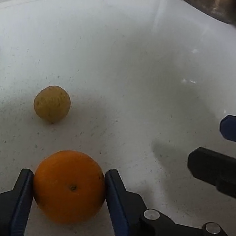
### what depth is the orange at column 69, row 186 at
It's 97 millimeters away.

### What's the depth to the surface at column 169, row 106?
Roughly 206 millimeters.

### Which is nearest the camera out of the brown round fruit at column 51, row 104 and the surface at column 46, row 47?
It's the brown round fruit at column 51, row 104.

